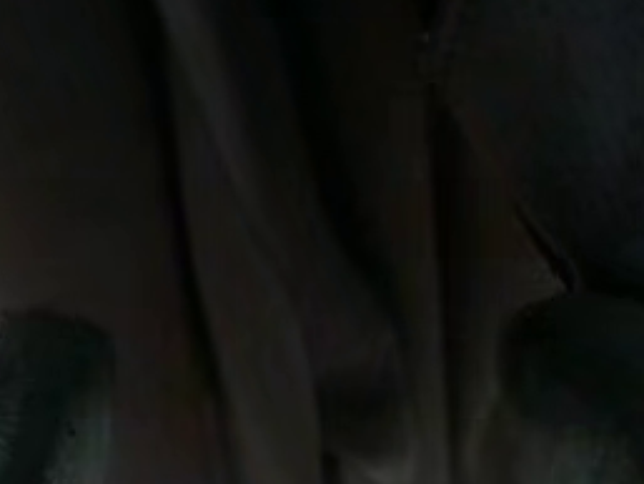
camera-to-point column 540, row 417 distance (inches) = 3.5
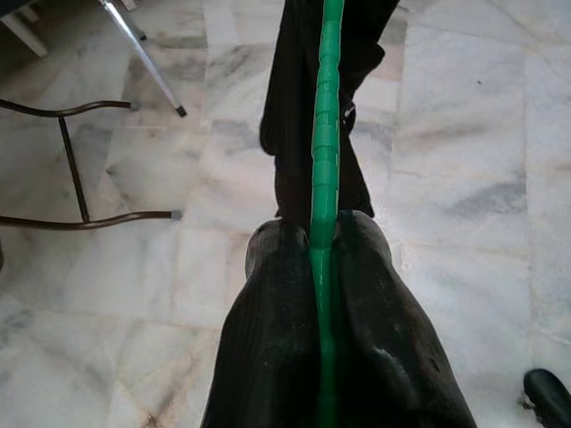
camera-to-point column 460, row 39 distance (inches) = 40.4
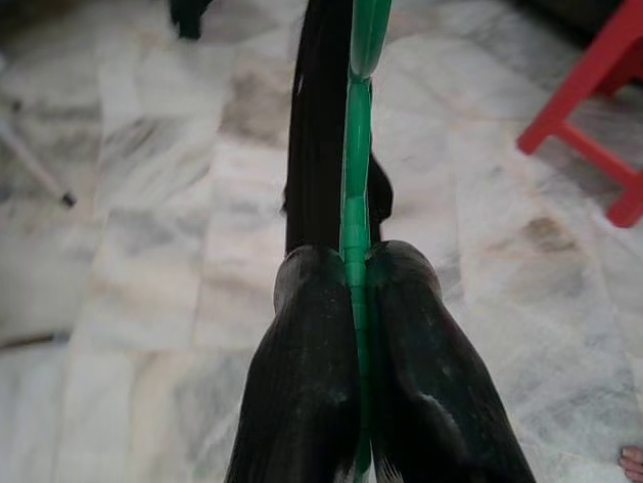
camera-to-point column 446, row 202 distance (inches) = 39.5
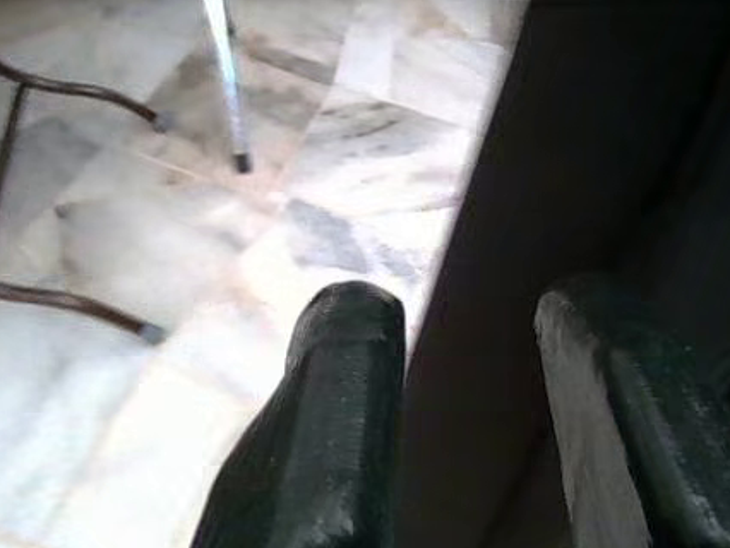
camera-to-point column 119, row 358 distance (inches) = 36.0
